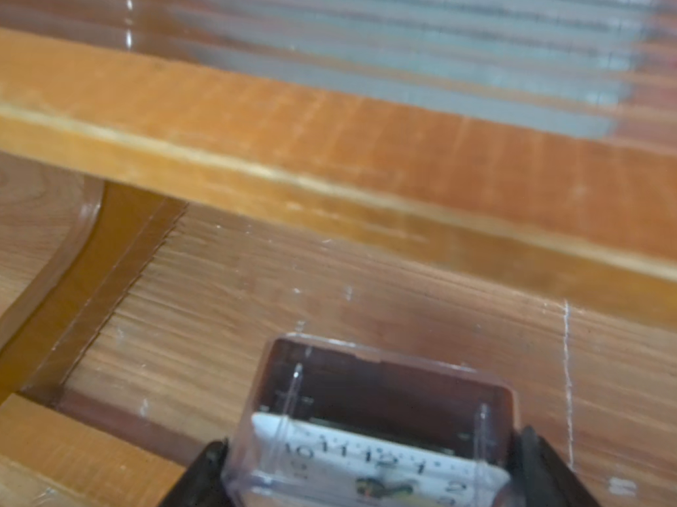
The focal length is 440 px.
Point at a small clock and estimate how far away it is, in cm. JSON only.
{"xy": [364, 474], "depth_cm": 9.2}
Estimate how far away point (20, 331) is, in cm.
18.0
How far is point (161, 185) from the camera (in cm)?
6.2
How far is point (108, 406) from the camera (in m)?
0.195
